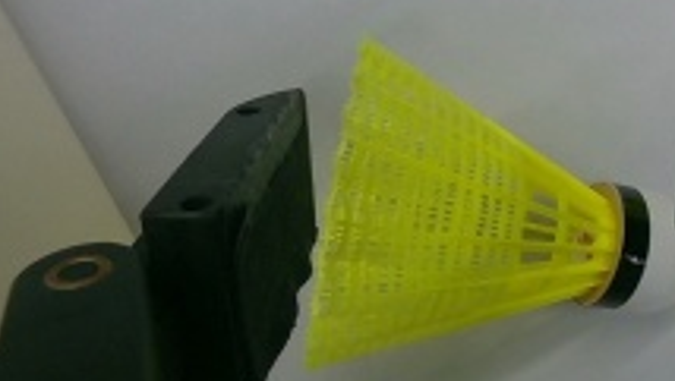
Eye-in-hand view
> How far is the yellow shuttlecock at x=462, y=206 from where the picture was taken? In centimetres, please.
12.3 centimetres
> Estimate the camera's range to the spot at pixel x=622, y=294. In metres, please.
0.131 metres
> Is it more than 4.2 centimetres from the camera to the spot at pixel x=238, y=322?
yes
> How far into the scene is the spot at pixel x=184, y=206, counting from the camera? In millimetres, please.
81 millimetres
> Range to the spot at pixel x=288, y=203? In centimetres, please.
9.8 centimetres
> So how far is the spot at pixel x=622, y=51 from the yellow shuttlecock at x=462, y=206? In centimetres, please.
7.1 centimetres
